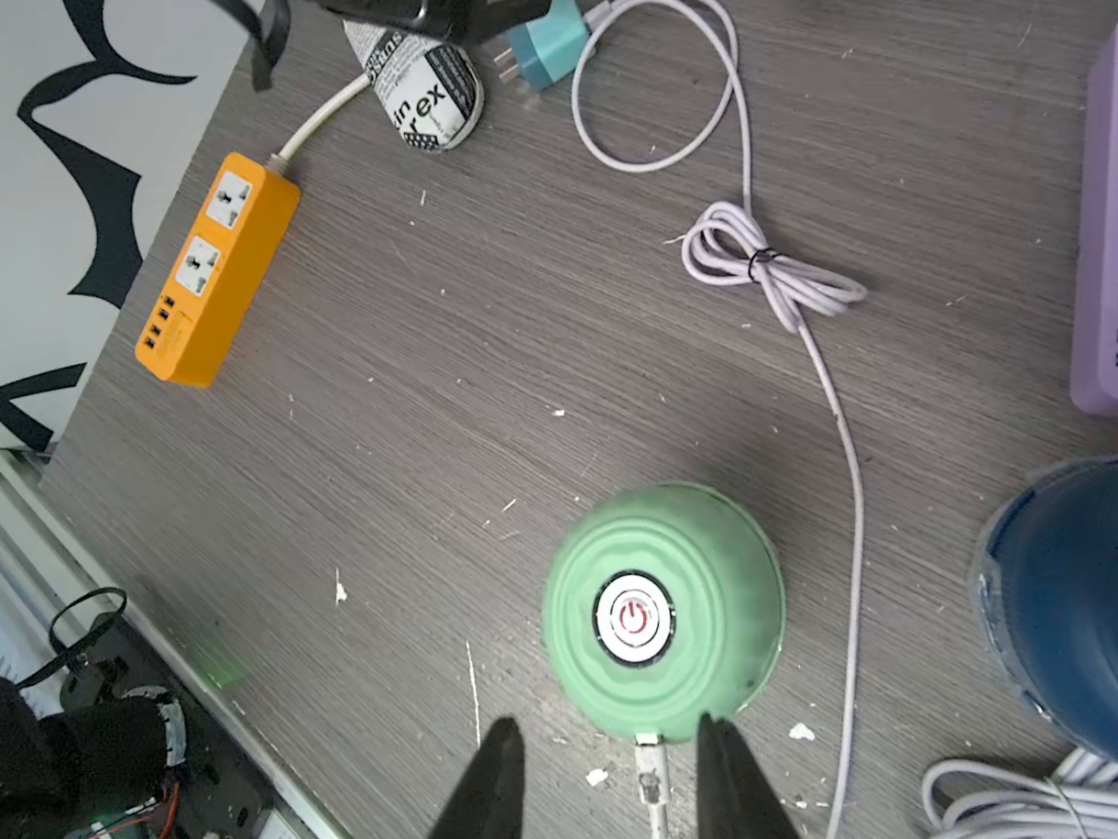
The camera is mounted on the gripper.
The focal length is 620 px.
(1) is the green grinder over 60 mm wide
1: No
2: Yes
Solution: 2
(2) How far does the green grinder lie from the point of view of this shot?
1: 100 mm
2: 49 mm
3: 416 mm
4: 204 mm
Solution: 4
